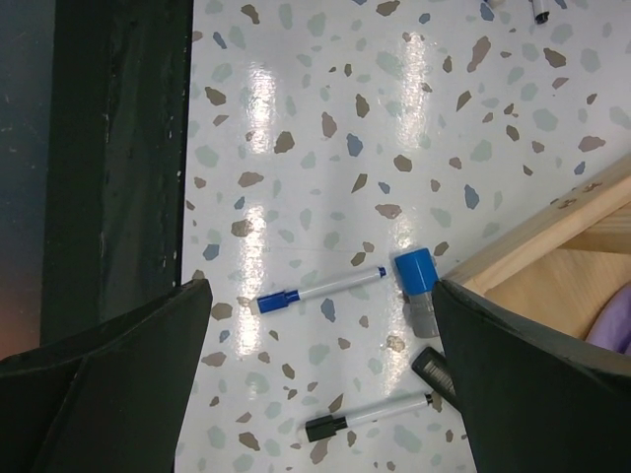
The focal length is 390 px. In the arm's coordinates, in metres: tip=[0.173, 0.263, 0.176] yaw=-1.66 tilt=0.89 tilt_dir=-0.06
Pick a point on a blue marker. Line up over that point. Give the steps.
Blue marker: at (277, 301)
Going straight down, the gripper lands at: (328, 267)
Offset right in the picture ≈ -0.040 m
Offset up in the picture ≈ -0.026 m
Picture right, in the arm's axes = (cos(yaw), sin(yaw)) = (cos(-1.66), sin(-1.66)) = (-0.089, -0.996)
Picture up, in the arm's axes = (-sin(yaw), cos(yaw)) = (0.996, -0.089)
Move = offset right × picture right + offset up × picture up = -0.040 × (-0.089, -0.996) + (-0.026) × (0.996, -0.089) = (-0.022, 0.042) m
New position = tip + move = (0.173, 0.263) + (-0.022, 0.042) = (0.151, 0.305) m
Distance to move = √((-0.022)² + 0.042²) = 0.047 m
Lined up before moving (within 0.02 m)? 0.047 ≥ 0.02, so no
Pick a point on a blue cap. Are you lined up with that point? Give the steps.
Blue cap: at (415, 265)
Going straight down, the gripper lands at: (328, 267)
Offset right in the picture ≈ 0.065 m
Offset up in the picture ≈ 0.003 m
Picture right, in the arm's axes = (cos(yaw), sin(yaw)) = (cos(-1.66), sin(-1.66)) = (-0.089, -0.996)
Picture up, in the arm's axes = (-sin(yaw), cos(yaw)) = (0.996, -0.089)
Move = offset right × picture right + offset up × picture up = 0.065 × (-0.089, -0.996) + 0.003 × (0.996, -0.089) = (-0.003, -0.065) m
New position = tip + move = (0.173, 0.263) + (-0.003, -0.065) = (0.170, 0.198) m
Distance to move = √((-0.003)² + (-0.065)²) = 0.065 m
Lined up (within 0.02 m)? 0.065 ≥ 0.02, so no
